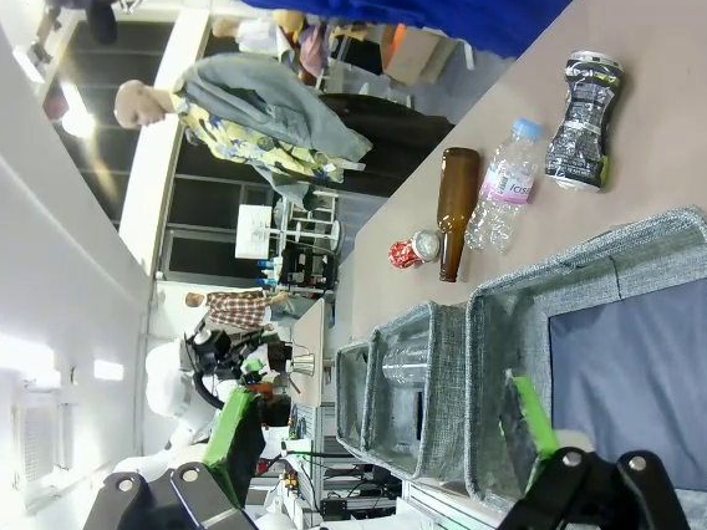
The camera is separated from the spot at (5, 102) by 6.1 ft.
In camera coordinates, the spot at (179, 261) has a depth of 19.0 ft.
Between the spot at (350, 399) and the spot at (357, 97), the one more in the foreground is the spot at (350, 399).
The Euclidean distance from the spot at (665, 85) to the spot at (5, 102) measures 9.2 ft.
From the camera's viewpoint, the closer of the spot at (665, 85) and the spot at (459, 200) is the spot at (665, 85).
Measured point to point, the spot at (357, 97) and the spot at (350, 399) are 2.9 ft apart.
